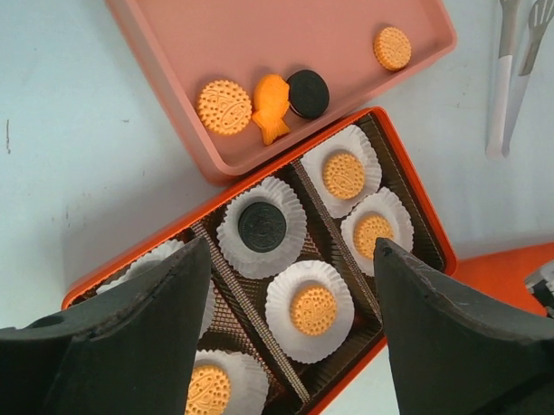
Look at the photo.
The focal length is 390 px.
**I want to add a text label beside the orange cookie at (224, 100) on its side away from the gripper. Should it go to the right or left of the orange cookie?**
left

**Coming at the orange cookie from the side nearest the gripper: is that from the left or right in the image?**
right

